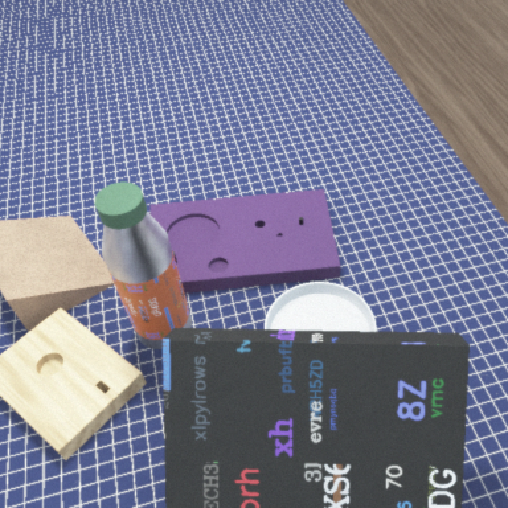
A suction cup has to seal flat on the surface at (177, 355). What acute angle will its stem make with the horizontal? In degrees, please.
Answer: 43°.
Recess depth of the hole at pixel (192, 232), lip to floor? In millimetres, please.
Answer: 5 mm.
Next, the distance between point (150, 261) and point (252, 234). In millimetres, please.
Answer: 147 mm.
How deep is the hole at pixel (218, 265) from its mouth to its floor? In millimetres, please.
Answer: 5 mm.
